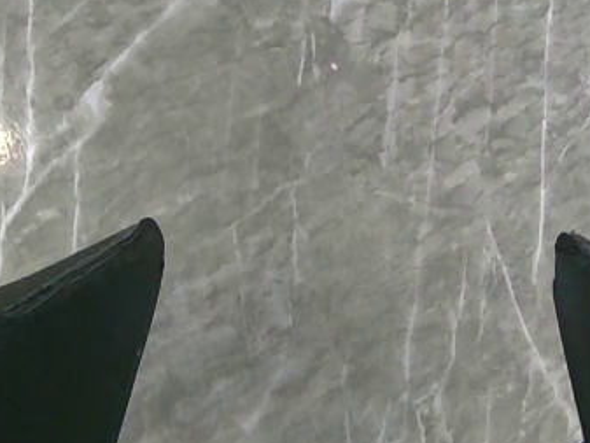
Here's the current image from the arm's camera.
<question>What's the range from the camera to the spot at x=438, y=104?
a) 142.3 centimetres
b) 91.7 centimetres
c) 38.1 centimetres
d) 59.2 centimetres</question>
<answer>c</answer>
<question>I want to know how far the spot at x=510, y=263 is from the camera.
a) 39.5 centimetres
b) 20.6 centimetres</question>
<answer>a</answer>
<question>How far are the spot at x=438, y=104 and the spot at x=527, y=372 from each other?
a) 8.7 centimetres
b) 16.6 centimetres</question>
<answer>b</answer>
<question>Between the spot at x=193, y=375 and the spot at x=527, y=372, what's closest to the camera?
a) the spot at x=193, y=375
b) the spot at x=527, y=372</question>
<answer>a</answer>
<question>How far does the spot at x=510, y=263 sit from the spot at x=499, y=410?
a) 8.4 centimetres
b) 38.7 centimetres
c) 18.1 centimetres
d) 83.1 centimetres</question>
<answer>a</answer>
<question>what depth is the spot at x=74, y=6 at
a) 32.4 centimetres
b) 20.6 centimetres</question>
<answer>a</answer>
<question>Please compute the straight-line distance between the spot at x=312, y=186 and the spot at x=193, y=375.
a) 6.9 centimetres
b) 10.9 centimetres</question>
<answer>b</answer>
